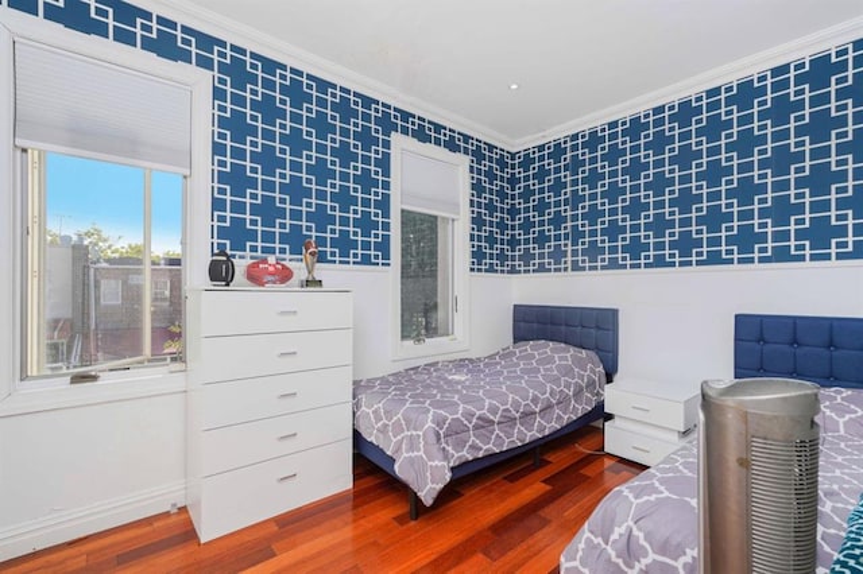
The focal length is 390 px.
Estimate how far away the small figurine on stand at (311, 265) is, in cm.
252.5
